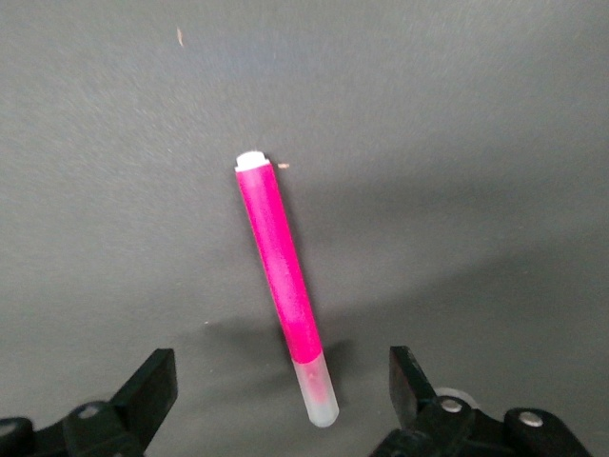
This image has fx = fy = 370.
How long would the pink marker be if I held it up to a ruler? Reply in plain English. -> Around 141 mm, longest side.
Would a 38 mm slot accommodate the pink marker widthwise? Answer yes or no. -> yes
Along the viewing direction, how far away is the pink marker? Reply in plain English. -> I'd estimate 169 mm.
